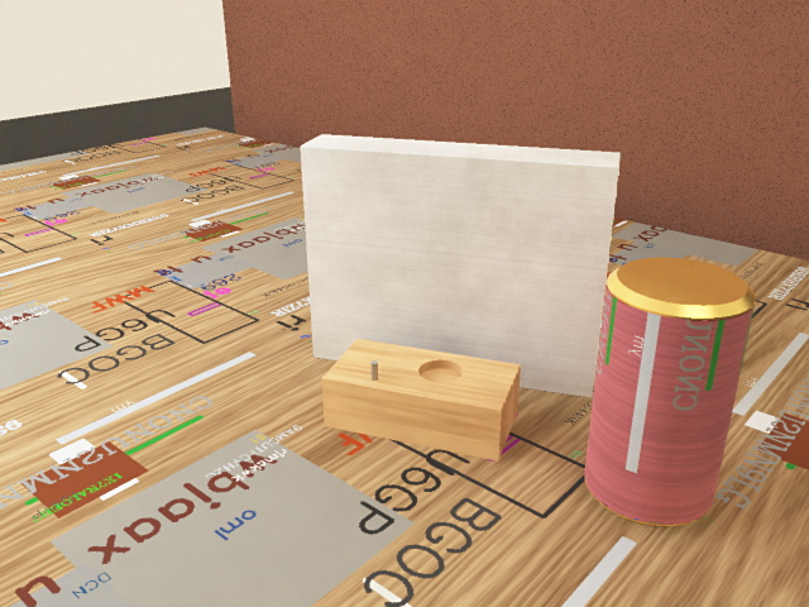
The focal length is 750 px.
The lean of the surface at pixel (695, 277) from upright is 90°.
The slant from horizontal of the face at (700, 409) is 90°.
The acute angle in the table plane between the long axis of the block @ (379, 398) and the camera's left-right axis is 19°.
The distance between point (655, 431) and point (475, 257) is 0.165 meters.
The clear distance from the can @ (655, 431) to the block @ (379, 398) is 0.047 meters.
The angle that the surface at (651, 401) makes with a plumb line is 0°.
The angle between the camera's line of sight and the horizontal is 25°.
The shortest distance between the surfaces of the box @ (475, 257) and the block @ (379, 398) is 0.024 meters.
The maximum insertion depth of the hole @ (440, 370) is 0.006 meters.
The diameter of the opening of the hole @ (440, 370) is 0.027 meters.
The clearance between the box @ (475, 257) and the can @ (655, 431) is 0.059 meters.
